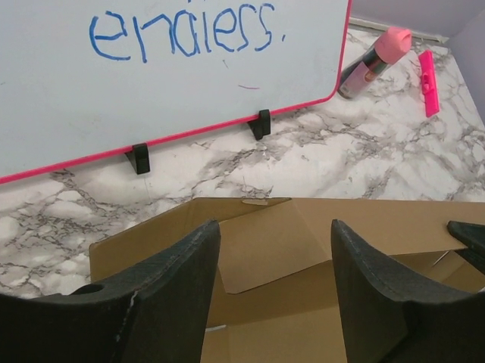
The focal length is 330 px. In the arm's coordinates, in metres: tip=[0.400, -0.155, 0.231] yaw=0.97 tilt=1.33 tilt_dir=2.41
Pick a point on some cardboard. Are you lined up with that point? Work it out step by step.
Cardboard: pixel (274, 319)
Where the gripper would land if lowered vertically: (234, 249)
Error right in the image: about 0.107 m
Error up in the image: about -0.030 m
Image right, in the arm's axes = (cos(yaw), sin(yaw)) = (cos(0.97), sin(0.97)) = (0.565, 0.825)
Image up, in the arm's axes = (-sin(yaw), cos(yaw)) = (-0.825, 0.565)
Move = error right * image right + error up * image up = 0.107 * (0.565, 0.825) + (-0.030) * (-0.825, 0.565) = (0.085, 0.071) m
Target = tip + move = (0.400, -0.155) + (0.085, 0.071) = (0.485, -0.084) m
Length of the move = sqrt(0.085^2 + 0.071^2) = 0.111 m
Lined up (within 0.02 m)? 0.111 >= 0.02, so no
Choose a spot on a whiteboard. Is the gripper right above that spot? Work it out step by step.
Whiteboard: pixel (101, 76)
Where the gripper would land if lowered vertically: (234, 249)
Error right in the image: about -0.097 m
Error up in the image: about 0.150 m
Image right, in the arm's axes = (cos(yaw), sin(yaw)) = (cos(0.97), sin(0.97)) = (0.565, 0.825)
Image up, in the arm's axes = (-sin(yaw), cos(yaw)) = (-0.825, 0.565)
Move = error right * image right + error up * image up = -0.097 * (0.565, 0.825) + 0.150 * (-0.825, 0.565) = (-0.179, 0.005) m
Target = tip + move = (0.400, -0.155) + (-0.179, 0.005) = (0.221, -0.150) m
Length of the move = sqrt((-0.179)^2 + 0.005^2) = 0.179 m
Lined up (within 0.02 m)? 0.179 >= 0.02, so no
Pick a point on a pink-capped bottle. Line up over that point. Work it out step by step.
Pink-capped bottle: pixel (390, 47)
Where the gripper would land if lowered vertically: (234, 249)
Error right in the image: about 0.213 m
Error up in the image: about 0.306 m
Image right, in the arm's axes = (cos(yaw), sin(yaw)) = (cos(0.97), sin(0.97)) = (0.565, 0.825)
Image up, in the arm's axes = (-sin(yaw), cos(yaw)) = (-0.825, 0.565)
Move = error right * image right + error up * image up = 0.213 * (0.565, 0.825) + 0.306 * (-0.825, 0.565) = (-0.132, 0.349) m
Target = tip + move = (0.400, -0.155) + (-0.132, 0.349) = (0.268, 0.194) m
Length of the move = sqrt((-0.132)^2 + 0.349^2) = 0.373 m
Lined up before the move (within 0.02 m)? 0.373 >= 0.02, so no
